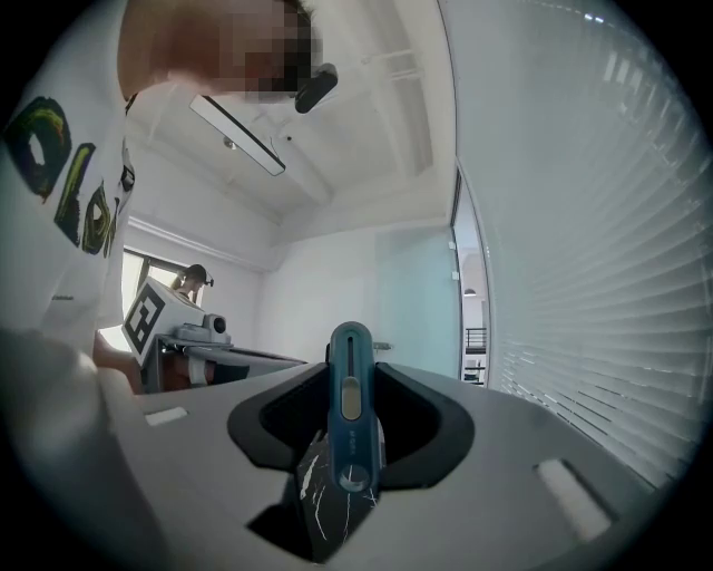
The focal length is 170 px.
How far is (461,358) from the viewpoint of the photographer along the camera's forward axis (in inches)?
53.49

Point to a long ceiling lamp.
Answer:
(236,136)

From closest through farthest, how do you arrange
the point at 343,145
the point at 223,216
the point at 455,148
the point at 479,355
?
the point at 455,148 → the point at 479,355 → the point at 343,145 → the point at 223,216

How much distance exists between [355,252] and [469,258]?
1432mm

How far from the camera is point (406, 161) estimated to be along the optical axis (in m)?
1.836

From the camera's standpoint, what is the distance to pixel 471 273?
1916 millimetres

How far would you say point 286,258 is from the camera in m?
2.521

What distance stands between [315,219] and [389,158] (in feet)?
4.496

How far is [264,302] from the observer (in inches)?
99.97

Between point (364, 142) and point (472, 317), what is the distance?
2.587 metres

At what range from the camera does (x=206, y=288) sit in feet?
6.163

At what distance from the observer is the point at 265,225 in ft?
8.520

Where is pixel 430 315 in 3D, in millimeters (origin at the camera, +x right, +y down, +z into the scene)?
(715, 303, 1560)

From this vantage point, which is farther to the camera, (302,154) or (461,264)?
(302,154)

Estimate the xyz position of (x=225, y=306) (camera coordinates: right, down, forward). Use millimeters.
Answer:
(-1963, 326, 2116)

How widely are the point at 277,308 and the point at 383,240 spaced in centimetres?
181.2

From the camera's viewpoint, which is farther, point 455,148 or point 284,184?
point 284,184

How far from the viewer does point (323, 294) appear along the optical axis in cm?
210.0
